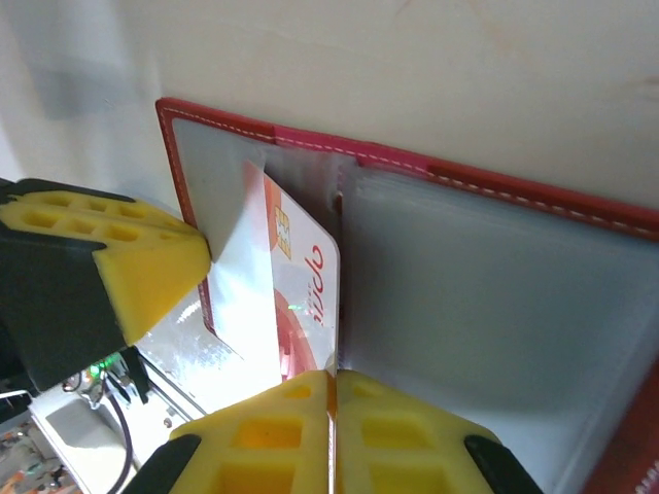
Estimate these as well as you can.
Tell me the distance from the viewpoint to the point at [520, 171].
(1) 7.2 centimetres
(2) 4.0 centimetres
1
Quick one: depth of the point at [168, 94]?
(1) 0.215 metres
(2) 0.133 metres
2
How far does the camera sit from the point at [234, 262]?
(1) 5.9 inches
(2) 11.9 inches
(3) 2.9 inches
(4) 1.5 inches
1
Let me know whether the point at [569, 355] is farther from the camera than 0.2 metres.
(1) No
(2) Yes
1
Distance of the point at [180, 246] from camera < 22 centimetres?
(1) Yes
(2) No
1
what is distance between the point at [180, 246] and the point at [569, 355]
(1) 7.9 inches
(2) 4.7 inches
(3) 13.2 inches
2
